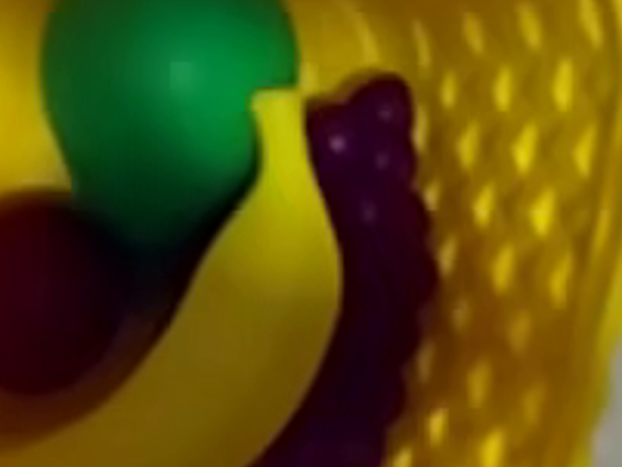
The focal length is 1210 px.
Q: Compute the depth of point (224, 174) in camera coordinates.
A: Around 26.4 cm.
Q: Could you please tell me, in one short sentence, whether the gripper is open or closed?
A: I can't tell, because no part of the gripper is visible in this photo.
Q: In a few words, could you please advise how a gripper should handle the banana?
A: Grip gently across its middle.
Q: For this image, determine the depth of point (187, 233).
A: Around 27.7 cm.
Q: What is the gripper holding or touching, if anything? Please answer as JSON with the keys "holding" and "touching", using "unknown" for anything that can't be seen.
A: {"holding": "unknown", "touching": "unknown"}
Q: What depth would a depth sensor at the camera report for point (465, 51)?
A: Around 29.6 cm.
Q: camera to the banana located at (174, 394) distance pls
A: Around 24.6 cm.
